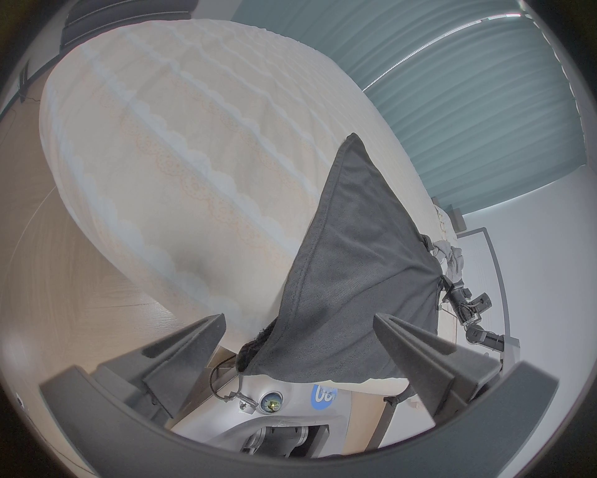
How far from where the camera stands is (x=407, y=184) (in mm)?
569

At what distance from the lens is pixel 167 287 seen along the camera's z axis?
0.292 ft

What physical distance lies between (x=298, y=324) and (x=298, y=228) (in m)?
0.088

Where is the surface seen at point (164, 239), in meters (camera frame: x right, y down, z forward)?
(-0.090, 0.000, 0.090)

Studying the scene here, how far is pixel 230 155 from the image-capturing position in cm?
12.8

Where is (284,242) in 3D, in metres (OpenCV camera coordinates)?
(-0.012, 0.003, 0.144)

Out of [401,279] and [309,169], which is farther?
[401,279]

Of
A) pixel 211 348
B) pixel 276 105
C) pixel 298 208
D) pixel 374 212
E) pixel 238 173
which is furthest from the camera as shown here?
pixel 374 212

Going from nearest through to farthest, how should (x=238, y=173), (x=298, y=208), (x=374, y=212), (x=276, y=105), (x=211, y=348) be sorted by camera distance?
(x=211, y=348), (x=238, y=173), (x=298, y=208), (x=276, y=105), (x=374, y=212)

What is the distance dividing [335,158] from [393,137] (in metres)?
0.932

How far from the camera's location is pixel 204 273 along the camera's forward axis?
0.102 meters

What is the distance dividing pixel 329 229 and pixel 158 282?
0.169 m

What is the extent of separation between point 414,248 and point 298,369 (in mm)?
393

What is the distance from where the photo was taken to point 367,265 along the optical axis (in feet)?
0.662

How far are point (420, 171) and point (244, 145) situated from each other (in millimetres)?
1831

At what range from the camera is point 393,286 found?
9.61 inches

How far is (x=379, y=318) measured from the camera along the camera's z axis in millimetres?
82

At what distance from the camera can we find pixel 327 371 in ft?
0.454

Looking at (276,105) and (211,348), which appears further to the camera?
(276,105)

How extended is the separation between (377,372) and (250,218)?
0.266 m

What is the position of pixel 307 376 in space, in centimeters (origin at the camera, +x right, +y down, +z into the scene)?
(0.9, 13.1, 12.6)

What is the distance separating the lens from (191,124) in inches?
4.31

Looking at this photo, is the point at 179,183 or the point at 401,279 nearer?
the point at 179,183
